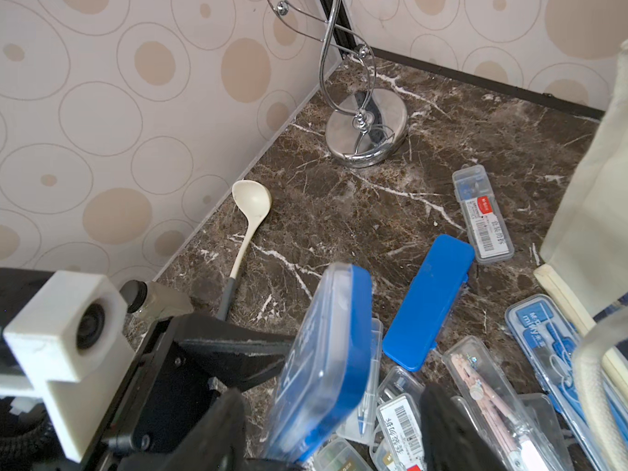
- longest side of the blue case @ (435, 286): 15.7 centimeters.
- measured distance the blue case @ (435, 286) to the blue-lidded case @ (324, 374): 31.2 centimeters.
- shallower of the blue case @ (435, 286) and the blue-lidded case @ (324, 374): The blue-lidded case.
